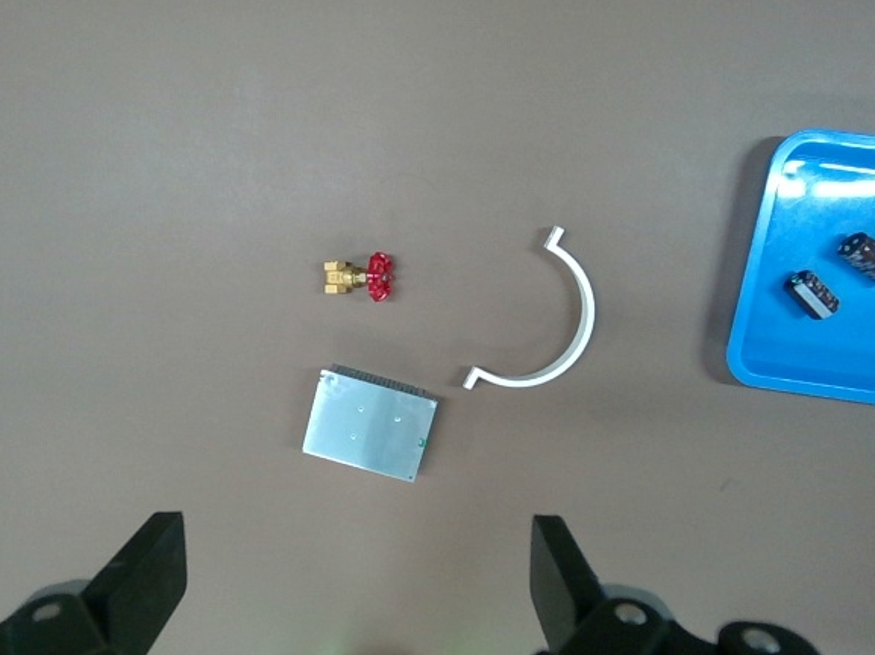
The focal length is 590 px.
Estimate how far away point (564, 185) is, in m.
0.624
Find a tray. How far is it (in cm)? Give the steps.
Position in the image: (819, 193)
Edges: (801, 132), (801, 393)
Apparent size = 393 − 132 = 261 px
Actual size ≈ 26.6 cm
Distance from the camera = focal length × actual size ÷ apparent size = 590 × 26.6 ÷ 261 = 60.1 cm
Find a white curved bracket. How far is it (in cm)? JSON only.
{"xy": [587, 319], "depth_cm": 62.2}
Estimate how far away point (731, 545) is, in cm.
67.6
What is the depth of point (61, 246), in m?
0.671
